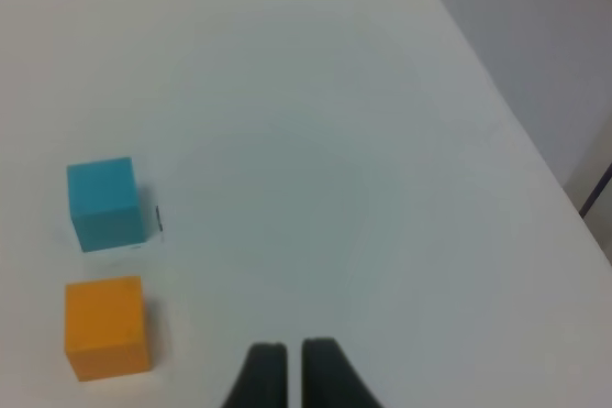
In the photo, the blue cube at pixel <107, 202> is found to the left of the gripper.
